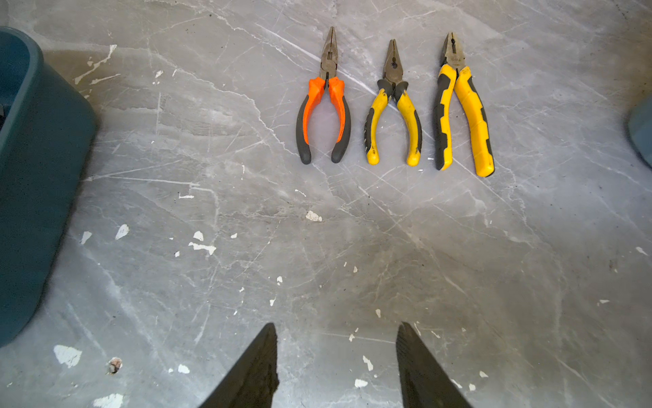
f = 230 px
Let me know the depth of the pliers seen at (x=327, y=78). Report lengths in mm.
254 millimetres

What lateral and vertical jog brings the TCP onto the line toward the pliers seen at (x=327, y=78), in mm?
Left by 9 millimetres; up by 92 millimetres

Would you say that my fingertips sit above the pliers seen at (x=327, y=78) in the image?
No

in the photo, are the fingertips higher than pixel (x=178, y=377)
Yes

